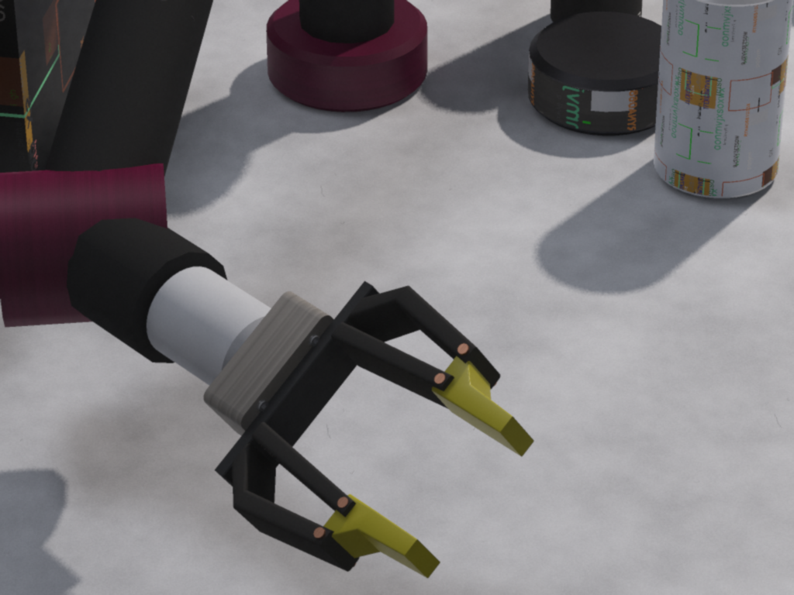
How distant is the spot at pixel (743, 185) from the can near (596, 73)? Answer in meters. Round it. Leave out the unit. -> 0.1
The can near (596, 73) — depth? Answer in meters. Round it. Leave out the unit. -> 1.5
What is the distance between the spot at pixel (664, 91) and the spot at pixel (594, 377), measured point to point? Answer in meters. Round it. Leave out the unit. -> 0.2
